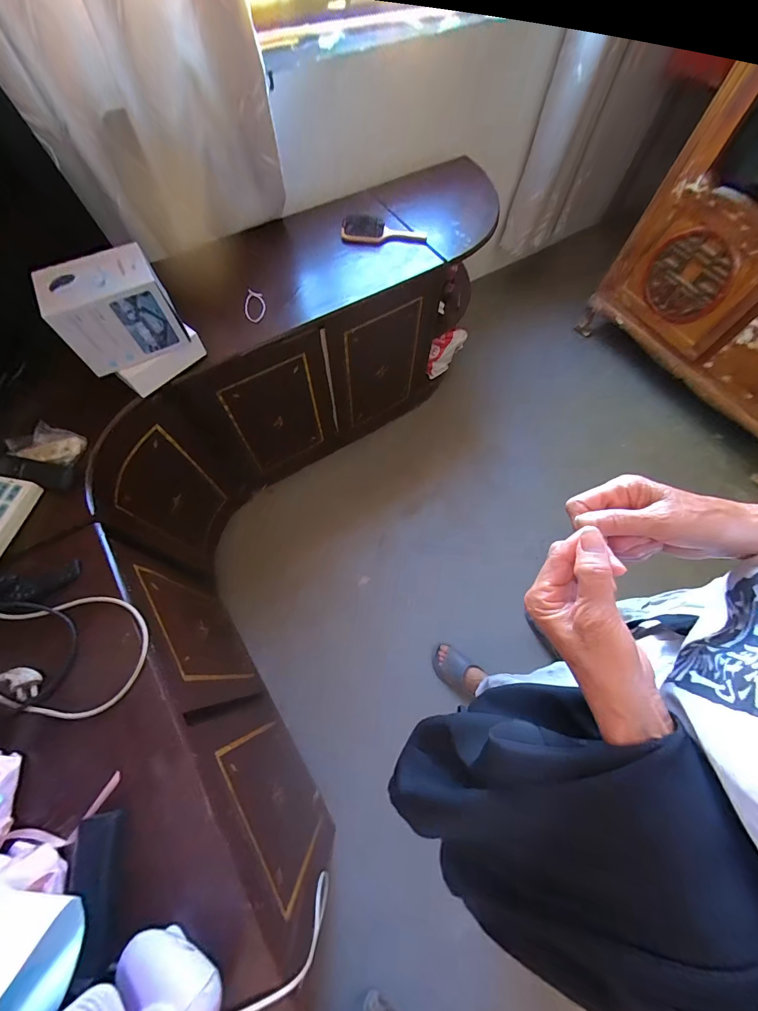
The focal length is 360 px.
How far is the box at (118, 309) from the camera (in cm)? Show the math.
Opposite edges: (82, 257), (134, 366)
Actual span ~ 23.4 cm
Apparent span = sqrt((134 - 82)**2 + (366 - 257)**2) = 121 px
Distance = focal length * actual span / apparent span = 360 * 23.4 / 121 = 69.6 cm
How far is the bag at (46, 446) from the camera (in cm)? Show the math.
Opposite edges: (6, 439), (82, 455)
Actual span ~ 15.4 cm
Apparent span = sqrt((82 - 6)**2 + (455 - 439)**2) = 78 px
Distance = focal length * actual span / apparent span = 360 * 15.4 / 78 = 71.1 cm
